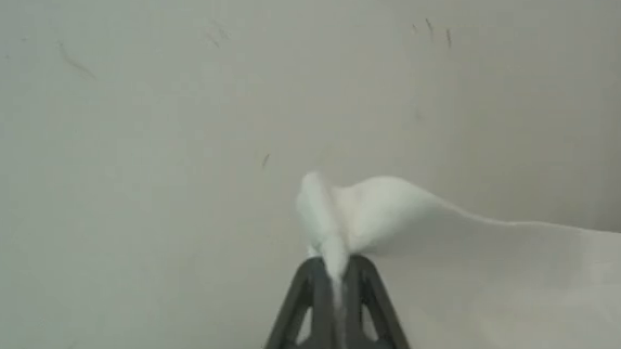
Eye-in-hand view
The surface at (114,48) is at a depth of 0.367 m.
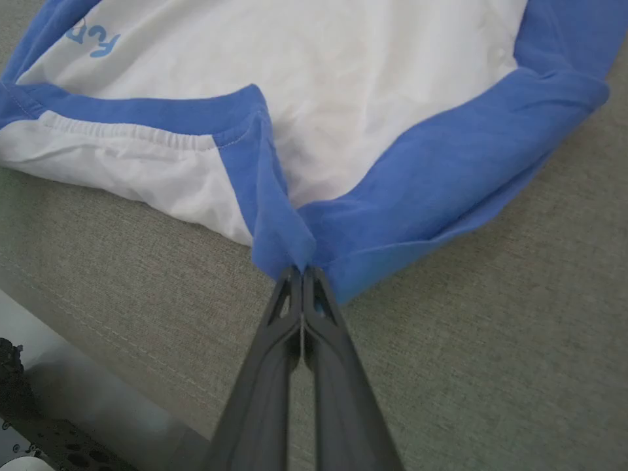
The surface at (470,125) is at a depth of 0.146 m.
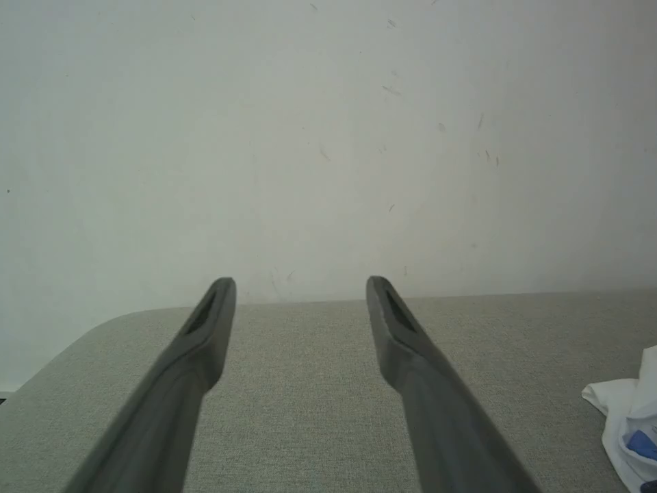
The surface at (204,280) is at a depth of 0.653 m.
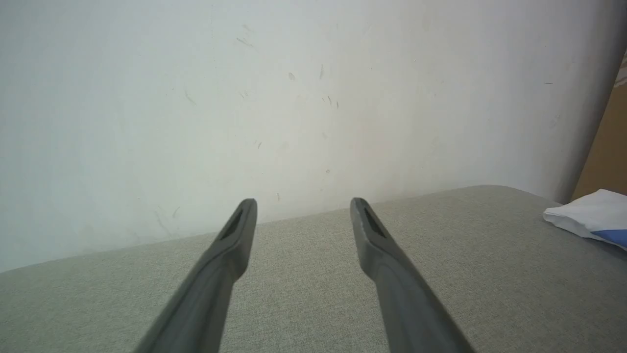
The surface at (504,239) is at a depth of 0.345 m.
